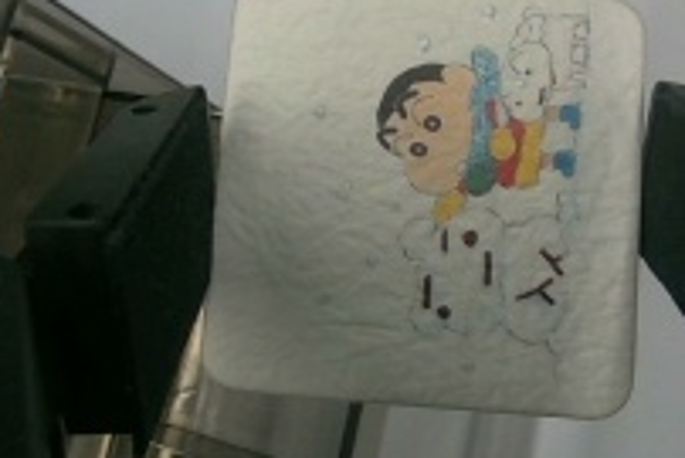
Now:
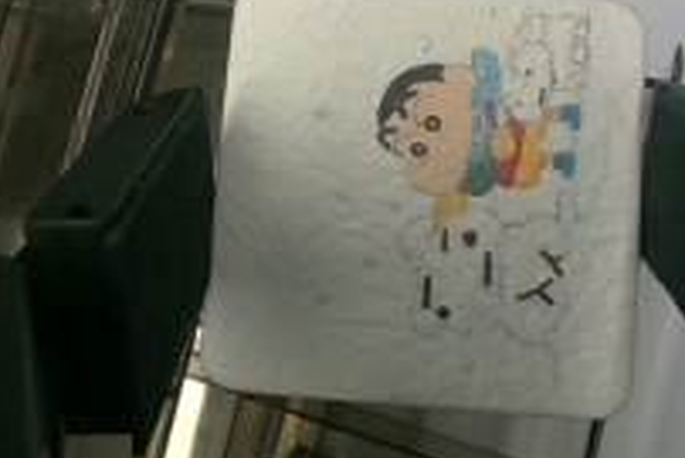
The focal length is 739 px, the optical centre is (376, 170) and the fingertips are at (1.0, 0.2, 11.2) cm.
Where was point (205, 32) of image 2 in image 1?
[28, 106]
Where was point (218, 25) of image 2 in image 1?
[40, 96]
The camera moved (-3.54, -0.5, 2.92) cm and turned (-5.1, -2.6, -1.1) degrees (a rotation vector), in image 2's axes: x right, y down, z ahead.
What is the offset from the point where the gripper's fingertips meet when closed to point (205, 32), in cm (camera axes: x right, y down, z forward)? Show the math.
In image 1: (28, 106)
Lens distortion: small
Corrected for the turn = (28, 106) rotated by (5.1, 2.6, 1.1) degrees = (66, 35)
Shift in x = 66 - 205 = -139 px
Pixels from centre = 66 - 376 = -310 px
Depth = (focal length × move right - pixels from centre × move ahead) / shift = (739 × (-3.54) - (-310) × 2.92) / (-139) = (-2616.06 - (-905.2)) / (-139) = -1710.86 / (-139) = 12.3 cm
Right of the camera = (x - centre x) × depth / focal length = (205 - 376) × 12.3 / 739 = -2.8 cm
Down from the camera = (y - centre y) × depth / focal length = (32 - 170) × 12.3 / 739 = -2.3 cm
Offset = (right, down, depth) - fingertips = (-2.8, -2.3, 12.3) - (1.0, 0.2, 11.2) = (-3.8, -2.5, 1.1) cm
Between the fingers? no
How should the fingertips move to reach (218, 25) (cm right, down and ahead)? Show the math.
In image 1: (40, 96)
Lens distortion: small
Corrected for the turn = (40, 96) rotated by (5.1, 2.6, 1.1) degrees = (78, 25)
Shift in x = 78 - 218 = -140 px
Pixels from centre = 78 - 376 = -298 px
Depth = (focal length × move right - pixels from centre × move ahead) / shift = (739 × (-3.54) - (-298) × 2.92) / (-140) = (-2616.06 - (-870.16)) / (-140) = -1745.9 / (-140) = 12.5 cm
Right of the camera = (x - centre x) × depth / focal length = (218 - 376) × 12.5 / 739 = -2.7 cm
Down from the camera = (y - centre y) × depth / focal length = (25 - 170) × 12.5 / 739 = -2.5 cm
Offset = (right, down, depth) - fingertips = (-2.7, -2.5, 12.5) - (1.0, 0.2, 11.2) = (-3.7, -2.7, 1.3) cm
Between the fingers? no
